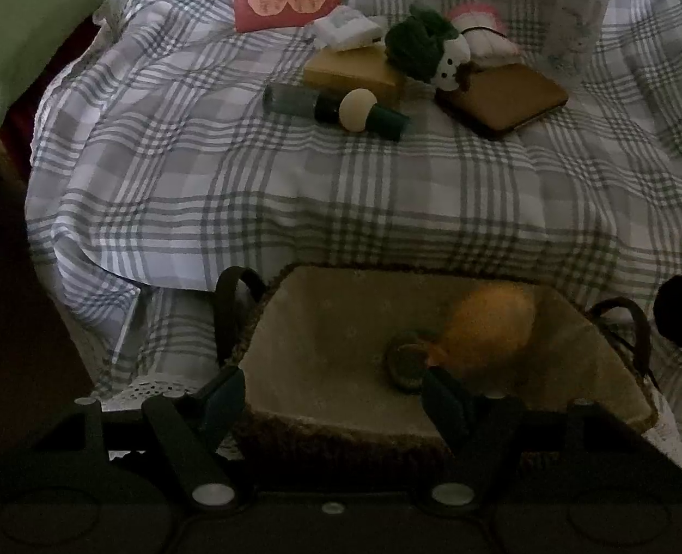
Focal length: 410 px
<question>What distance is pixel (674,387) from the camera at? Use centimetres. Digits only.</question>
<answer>28.8</answer>
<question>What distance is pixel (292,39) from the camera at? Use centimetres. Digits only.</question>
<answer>43.7</answer>
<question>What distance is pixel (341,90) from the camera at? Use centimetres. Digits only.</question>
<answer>34.1</answer>
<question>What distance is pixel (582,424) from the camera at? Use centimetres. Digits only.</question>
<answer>7.8</answer>
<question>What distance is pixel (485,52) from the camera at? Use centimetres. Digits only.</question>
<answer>36.5</answer>
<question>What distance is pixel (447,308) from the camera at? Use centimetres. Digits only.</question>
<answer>31.5</answer>
